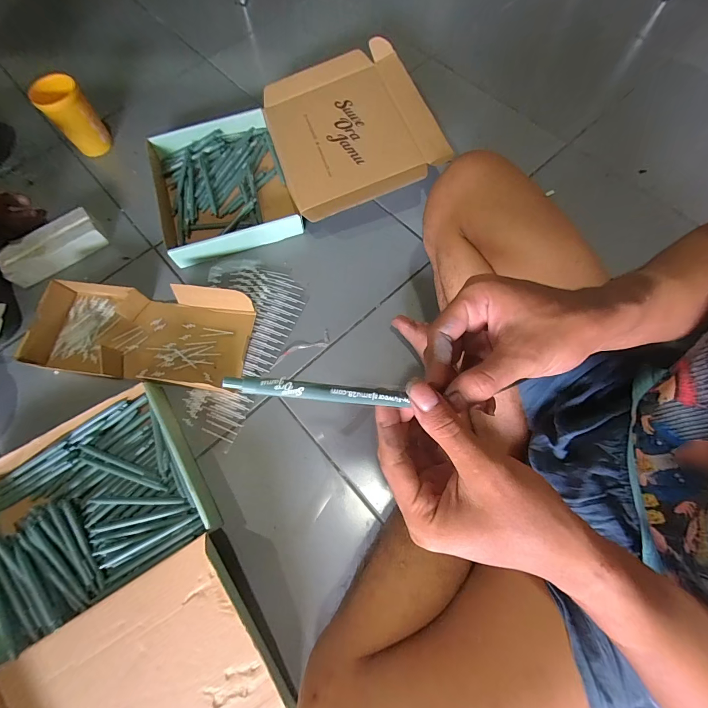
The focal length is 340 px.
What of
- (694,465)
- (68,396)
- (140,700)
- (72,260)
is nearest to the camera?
(694,465)

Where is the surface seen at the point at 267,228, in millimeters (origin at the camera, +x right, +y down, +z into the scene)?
(-162, -235, 644)

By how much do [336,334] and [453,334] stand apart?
0.398 metres

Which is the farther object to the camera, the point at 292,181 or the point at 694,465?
the point at 292,181

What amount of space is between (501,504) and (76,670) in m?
0.584

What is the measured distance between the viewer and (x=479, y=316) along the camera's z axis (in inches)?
9.16

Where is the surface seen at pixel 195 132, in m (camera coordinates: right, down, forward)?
(-0.337, -0.470, 0.732)

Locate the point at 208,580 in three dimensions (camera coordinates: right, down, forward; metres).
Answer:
(-0.194, 0.303, 0.460)

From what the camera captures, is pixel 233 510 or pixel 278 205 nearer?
pixel 233 510

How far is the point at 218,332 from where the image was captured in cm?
62.1

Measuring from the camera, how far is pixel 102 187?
0.735m

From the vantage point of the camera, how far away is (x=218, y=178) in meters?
0.708

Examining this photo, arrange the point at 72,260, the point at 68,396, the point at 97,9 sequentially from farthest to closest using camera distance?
the point at 97,9 > the point at 72,260 > the point at 68,396

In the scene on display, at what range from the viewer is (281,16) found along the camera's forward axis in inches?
37.97

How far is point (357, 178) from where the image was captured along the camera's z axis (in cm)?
64.6

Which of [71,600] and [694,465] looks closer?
[694,465]

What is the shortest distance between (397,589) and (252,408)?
34.6 centimetres

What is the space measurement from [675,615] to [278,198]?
30.14 inches

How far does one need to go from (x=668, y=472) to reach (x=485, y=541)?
0.228 meters

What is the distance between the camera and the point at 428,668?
1.006ft

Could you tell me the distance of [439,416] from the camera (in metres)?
0.202

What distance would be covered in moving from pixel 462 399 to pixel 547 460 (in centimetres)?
25.6

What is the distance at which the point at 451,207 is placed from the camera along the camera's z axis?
0.427m
